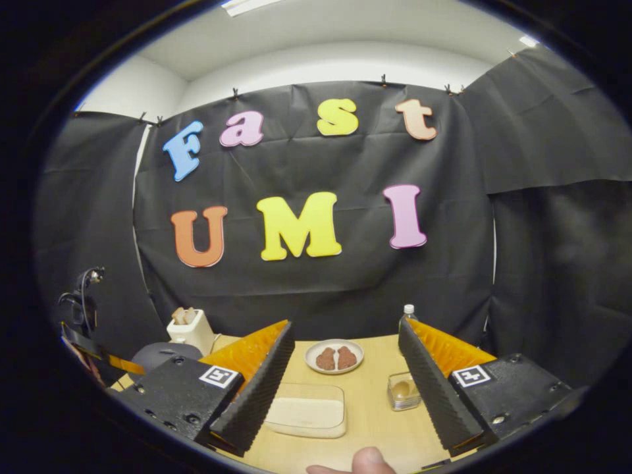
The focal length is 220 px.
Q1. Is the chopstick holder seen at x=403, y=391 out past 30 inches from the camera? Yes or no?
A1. no

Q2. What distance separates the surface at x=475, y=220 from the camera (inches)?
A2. ~32.2 inches

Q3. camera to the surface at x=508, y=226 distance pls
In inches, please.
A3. ~27.1 inches

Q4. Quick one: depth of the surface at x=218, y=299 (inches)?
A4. ~36.0 inches

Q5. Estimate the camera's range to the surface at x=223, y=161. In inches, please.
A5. ~36.3 inches

